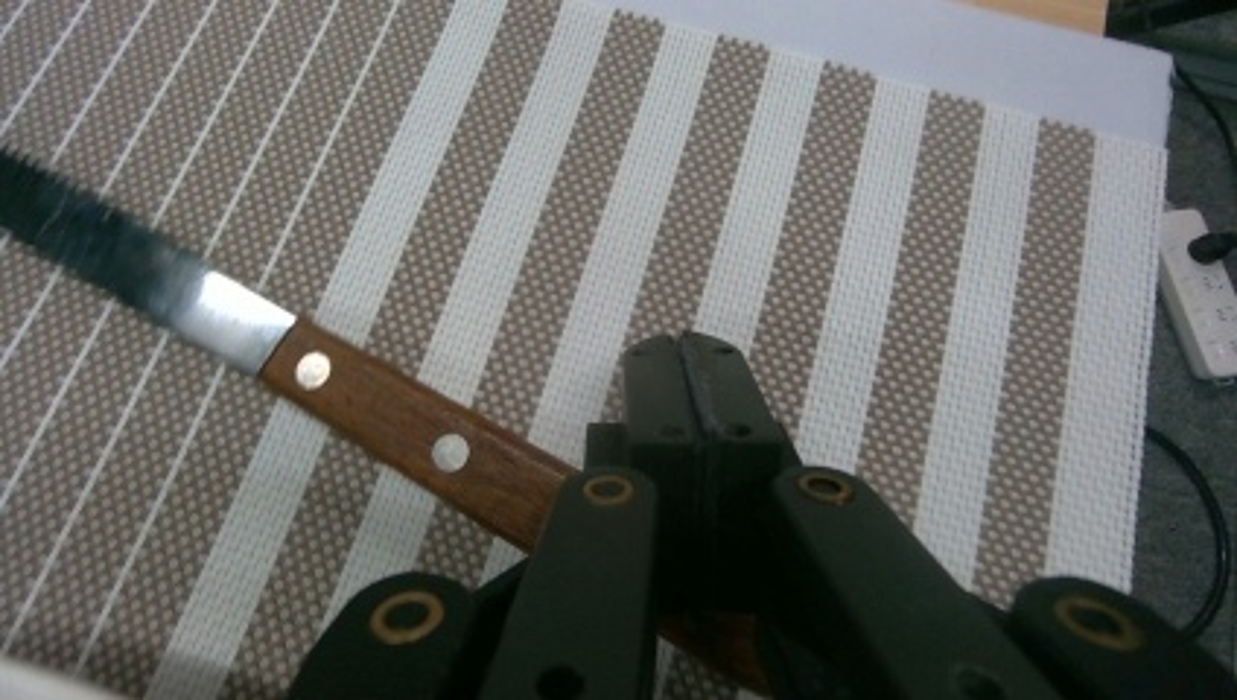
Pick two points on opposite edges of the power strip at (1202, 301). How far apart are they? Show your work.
Physical size ≈ 22.1 cm
Endpoints: (1173, 214), (1228, 380)
Size in pixels = √((1228 − 1173)² + (380 − 214)²) = 175 px
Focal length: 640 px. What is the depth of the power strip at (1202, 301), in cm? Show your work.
Distance from the camera = focal length × physical size ÷ size in pixels = 640 × 22.1 ÷ 175 = 80.8 cm
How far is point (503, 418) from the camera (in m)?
0.112
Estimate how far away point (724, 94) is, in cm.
12.9
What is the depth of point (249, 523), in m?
0.107
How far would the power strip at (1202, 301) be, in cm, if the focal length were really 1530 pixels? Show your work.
Distance from the camera = focal length × physical size ÷ size in pixels = 1530 × 22.1 ÷ 175 = 193.2 cm
